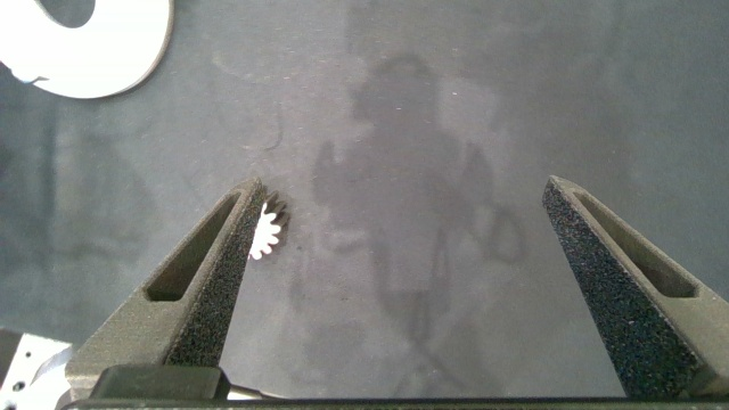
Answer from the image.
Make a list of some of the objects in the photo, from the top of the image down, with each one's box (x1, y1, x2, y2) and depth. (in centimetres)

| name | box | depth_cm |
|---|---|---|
| white ring | [0, 0, 173, 98] | 24.9 |
| white plastic gear | [248, 203, 281, 260] | 26.7 |

